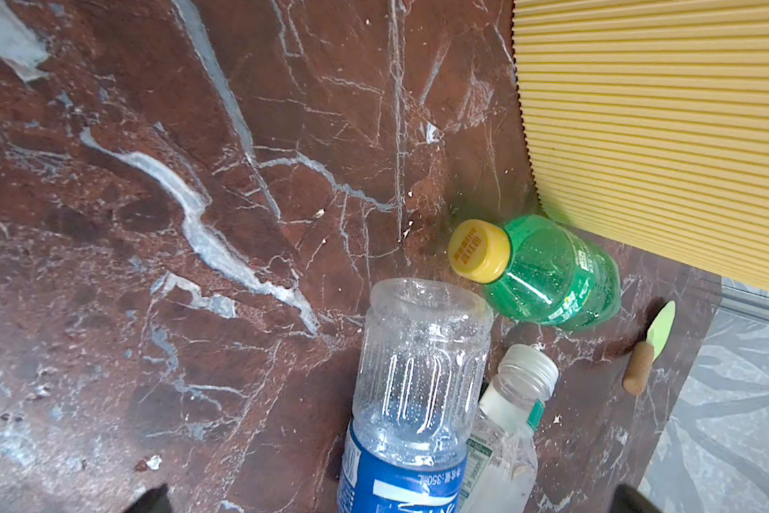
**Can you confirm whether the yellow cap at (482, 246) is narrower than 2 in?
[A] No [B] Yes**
[B] Yes

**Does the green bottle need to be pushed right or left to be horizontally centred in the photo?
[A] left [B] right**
[A] left

